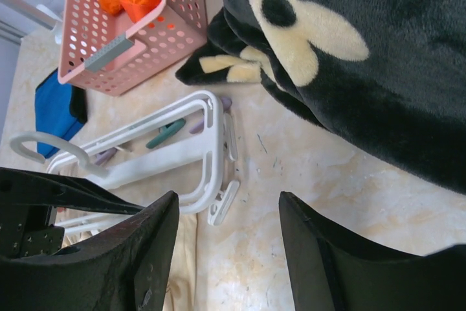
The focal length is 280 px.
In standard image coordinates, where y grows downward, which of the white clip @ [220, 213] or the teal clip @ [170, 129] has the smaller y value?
the teal clip
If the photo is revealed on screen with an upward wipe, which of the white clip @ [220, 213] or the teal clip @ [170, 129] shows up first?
the white clip
